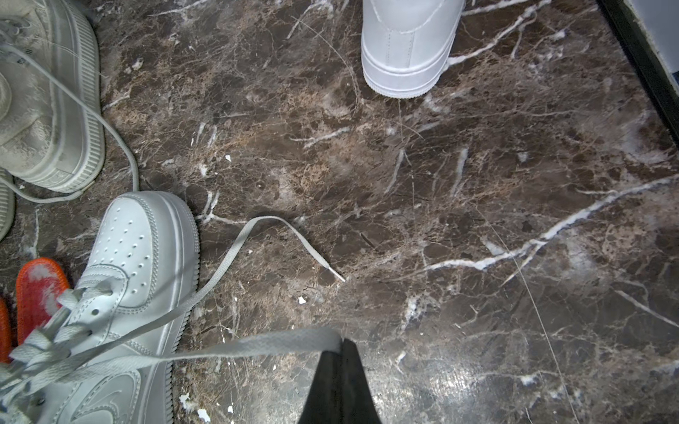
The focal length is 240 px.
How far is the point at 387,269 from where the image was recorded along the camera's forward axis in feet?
0.689

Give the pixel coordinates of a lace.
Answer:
[256, 346]

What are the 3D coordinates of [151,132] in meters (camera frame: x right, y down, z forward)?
(-0.213, -0.092, 0.274)

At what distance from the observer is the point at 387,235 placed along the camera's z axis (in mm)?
213

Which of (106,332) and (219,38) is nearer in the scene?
(106,332)

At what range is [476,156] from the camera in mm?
208

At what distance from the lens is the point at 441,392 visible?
19.1 centimetres

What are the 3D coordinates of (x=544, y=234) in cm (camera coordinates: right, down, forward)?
(16.8, 1.3, 19.1)

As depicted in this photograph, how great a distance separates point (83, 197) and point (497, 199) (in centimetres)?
44.2

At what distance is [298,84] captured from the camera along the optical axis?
247mm

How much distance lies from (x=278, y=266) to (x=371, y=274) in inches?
3.49

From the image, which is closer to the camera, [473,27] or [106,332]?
[106,332]

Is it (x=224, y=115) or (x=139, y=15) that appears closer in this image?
(x=224, y=115)

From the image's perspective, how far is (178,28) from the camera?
0.936 feet

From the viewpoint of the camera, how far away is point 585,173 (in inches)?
7.52

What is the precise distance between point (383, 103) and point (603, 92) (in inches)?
7.00

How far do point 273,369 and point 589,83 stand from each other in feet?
1.170

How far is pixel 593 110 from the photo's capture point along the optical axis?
0.195m
